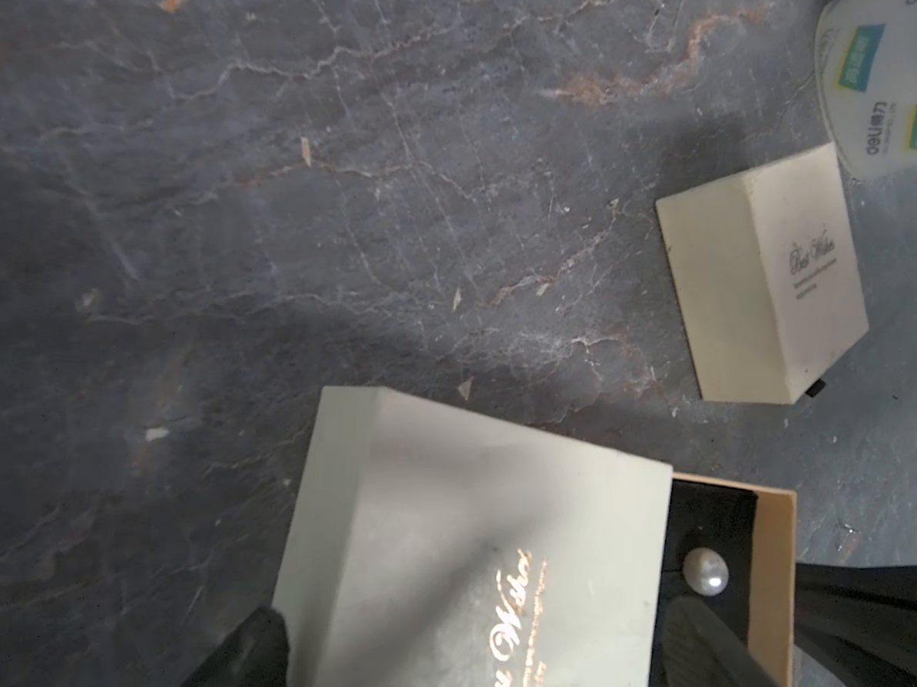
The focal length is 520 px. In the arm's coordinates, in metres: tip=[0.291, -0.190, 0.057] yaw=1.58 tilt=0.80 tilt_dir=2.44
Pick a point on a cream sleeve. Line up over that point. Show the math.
Cream sleeve: pixel (450, 537)
Going straight down, the gripper lands at: (448, 620)
Gap right in the image ≈ -0.001 m
Gap up in the image ≈ 0.015 m
Image right, in the arm's axes = (cos(yaw), sin(yaw)) = (cos(1.58), sin(1.58)) = (-0.009, 1.000)
Image up, in the arm's axes = (-sin(yaw), cos(yaw)) = (-1.000, -0.009)
Move = gap right × image right + gap up × image up = -0.001 × (-0.009, 1.000) + 0.015 × (-1.000, -0.009) = (-0.015, -0.001) m
Goal = tip + move = (0.291, -0.190) + (-0.015, -0.001) = (0.276, -0.191) m
Length of the move = √((-0.015)² + (-0.001)²) = 0.015 m
Lined up before moving (within 0.02 m)? 0.015 < 0.02, so yes
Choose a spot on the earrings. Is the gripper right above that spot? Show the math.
Earrings: pixel (707, 572)
Going straight down, the gripper lands at: (448, 620)
Gap right in the image ≈ 0.102 m
Gap up in the image ≈ -0.010 m (measured parallel to the ground, though from here the point appears above the landing spot)
Image right, in the arm's axes = (cos(yaw), sin(yaw)) = (cos(1.58), sin(1.58)) = (-0.009, 1.000)
Image up, in the arm's axes = (-sin(yaw), cos(yaw)) = (-1.000, -0.009)
Move = gap right × image right + gap up × image up = 0.102 × (-0.009, 1.000) + (-0.010) × (-1.000, -0.009) = (0.009, 0.102) m
Goal = tip + move = (0.291, -0.190) + (0.009, 0.102) = (0.300, -0.088) m
Length of the move = √(0.009² + 0.102²) = 0.102 m
Lined up (within 0.02 m)? 0.102 ≥ 0.02, so no
